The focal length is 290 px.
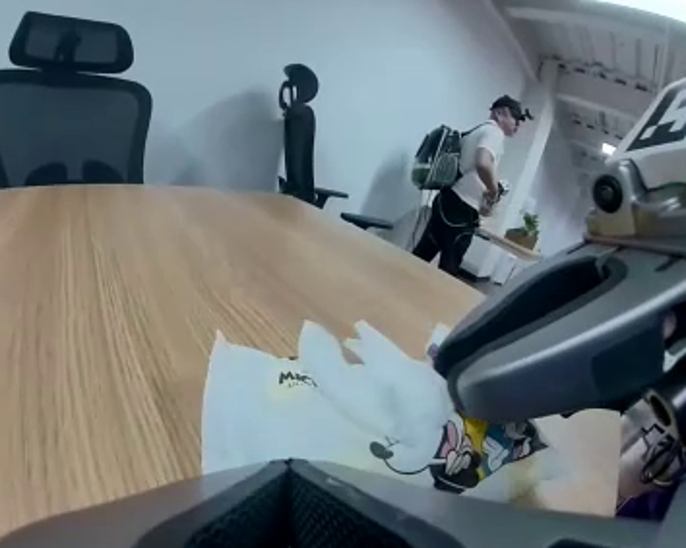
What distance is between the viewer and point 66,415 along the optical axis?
8.5cm

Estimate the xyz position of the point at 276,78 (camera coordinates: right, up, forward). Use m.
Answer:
(-0.300, 1.018, 1.370)

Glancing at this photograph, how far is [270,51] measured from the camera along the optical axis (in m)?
1.28

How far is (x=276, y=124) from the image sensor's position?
1486 mm

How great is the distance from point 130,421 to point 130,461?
22mm

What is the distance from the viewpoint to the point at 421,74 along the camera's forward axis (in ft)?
6.61

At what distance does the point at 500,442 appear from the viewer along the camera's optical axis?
0.12 m

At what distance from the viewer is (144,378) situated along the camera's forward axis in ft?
0.41

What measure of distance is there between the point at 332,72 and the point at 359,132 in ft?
1.40

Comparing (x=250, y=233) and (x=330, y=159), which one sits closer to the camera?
(x=250, y=233)

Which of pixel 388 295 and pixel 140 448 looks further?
pixel 388 295

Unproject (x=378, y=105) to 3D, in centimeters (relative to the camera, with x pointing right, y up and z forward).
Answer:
(26.6, 112.5, 189.4)

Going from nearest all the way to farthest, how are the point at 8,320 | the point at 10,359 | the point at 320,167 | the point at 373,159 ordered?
the point at 10,359
the point at 8,320
the point at 320,167
the point at 373,159

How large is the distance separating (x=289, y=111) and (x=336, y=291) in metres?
1.19

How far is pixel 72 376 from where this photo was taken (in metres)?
0.10

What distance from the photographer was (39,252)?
7.51 inches

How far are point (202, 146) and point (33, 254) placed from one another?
1.29m
